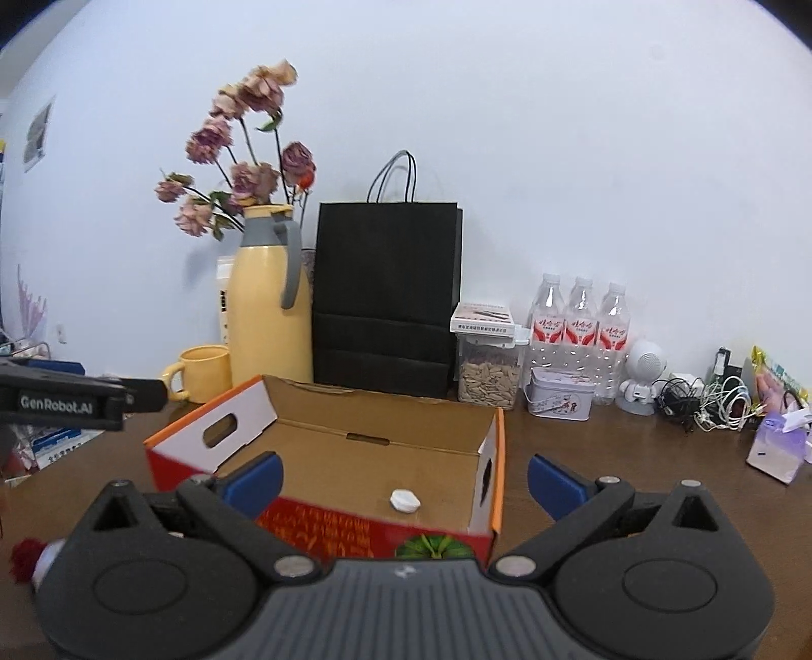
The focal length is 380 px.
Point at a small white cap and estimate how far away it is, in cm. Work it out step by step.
Position in the image: (404, 499)
Endpoints: (390, 496), (420, 506)
Span in pixels = sqrt((420 - 390)^2 + (506 - 496)^2) = 32 px
True span: about 3.0 cm
Distance from the camera = focal length * true span / span in pixels = 380 * 3.0 / 32 = 35.6 cm
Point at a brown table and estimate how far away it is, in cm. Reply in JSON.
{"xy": [634, 457], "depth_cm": 45.6}
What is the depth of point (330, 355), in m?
0.670
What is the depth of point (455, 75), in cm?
56.8
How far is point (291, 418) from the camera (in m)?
0.510
